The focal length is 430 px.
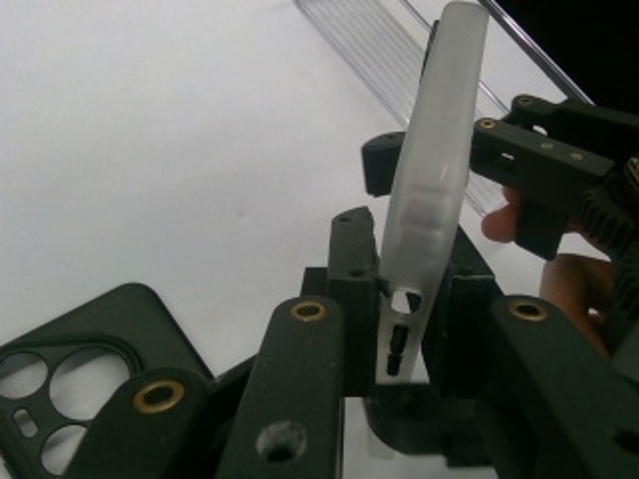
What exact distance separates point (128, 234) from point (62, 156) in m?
0.057

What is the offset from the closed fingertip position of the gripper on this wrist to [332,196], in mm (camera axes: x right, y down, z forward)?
(-8, -35, 172)

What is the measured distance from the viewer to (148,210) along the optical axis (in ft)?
0.782

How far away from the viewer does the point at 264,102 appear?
0.301 m

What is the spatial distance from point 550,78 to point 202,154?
386 mm

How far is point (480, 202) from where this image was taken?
1.065ft

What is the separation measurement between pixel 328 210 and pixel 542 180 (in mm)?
150

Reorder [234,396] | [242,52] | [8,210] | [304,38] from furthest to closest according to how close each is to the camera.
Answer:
1. [304,38]
2. [242,52]
3. [8,210]
4. [234,396]

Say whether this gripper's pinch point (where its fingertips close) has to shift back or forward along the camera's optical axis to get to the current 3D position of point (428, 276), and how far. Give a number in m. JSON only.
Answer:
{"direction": "back", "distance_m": 0.033}

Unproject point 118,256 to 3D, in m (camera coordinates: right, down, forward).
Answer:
(-0.100, 0.009, 0.222)

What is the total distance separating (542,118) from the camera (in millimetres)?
170

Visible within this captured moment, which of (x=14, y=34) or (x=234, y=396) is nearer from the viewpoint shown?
(x=234, y=396)

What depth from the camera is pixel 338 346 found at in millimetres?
65

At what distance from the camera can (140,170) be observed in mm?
247

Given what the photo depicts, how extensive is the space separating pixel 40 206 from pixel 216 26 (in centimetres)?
18.1

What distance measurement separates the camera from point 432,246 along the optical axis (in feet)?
0.250

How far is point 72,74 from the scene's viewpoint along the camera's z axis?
0.261m

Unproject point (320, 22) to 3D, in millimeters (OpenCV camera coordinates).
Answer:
(1, -181, 360)

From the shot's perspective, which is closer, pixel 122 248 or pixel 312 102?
pixel 122 248

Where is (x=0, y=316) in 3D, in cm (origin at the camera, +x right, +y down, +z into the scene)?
(-13.8, 3.3, 19.4)

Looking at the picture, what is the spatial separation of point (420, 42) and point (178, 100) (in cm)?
23.6

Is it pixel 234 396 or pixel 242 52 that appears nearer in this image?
pixel 234 396

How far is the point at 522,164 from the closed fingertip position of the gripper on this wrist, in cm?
7.4

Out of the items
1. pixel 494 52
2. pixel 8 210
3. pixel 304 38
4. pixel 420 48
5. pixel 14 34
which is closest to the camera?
pixel 8 210

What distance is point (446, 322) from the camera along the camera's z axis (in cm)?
7.8

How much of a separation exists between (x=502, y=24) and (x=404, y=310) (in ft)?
1.624

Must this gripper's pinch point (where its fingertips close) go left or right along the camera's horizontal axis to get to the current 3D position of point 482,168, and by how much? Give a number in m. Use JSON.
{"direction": "right", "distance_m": 0.044}
